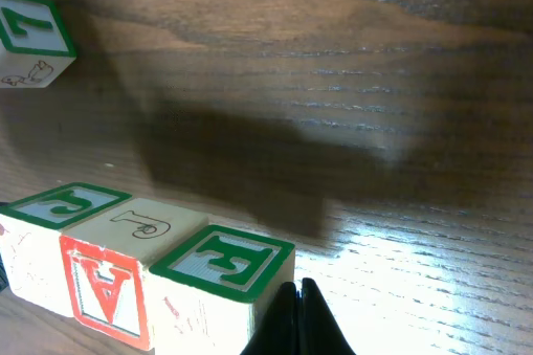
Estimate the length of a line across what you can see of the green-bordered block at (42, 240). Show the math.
True size: about 3.9 cm
Opposite edges: (16, 295), (71, 184)
Apparent size = sqrt((71 - 16)^2 + (295 - 184)^2) = 124 px
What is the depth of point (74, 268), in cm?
9.3
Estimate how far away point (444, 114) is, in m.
0.098
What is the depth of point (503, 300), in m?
0.103
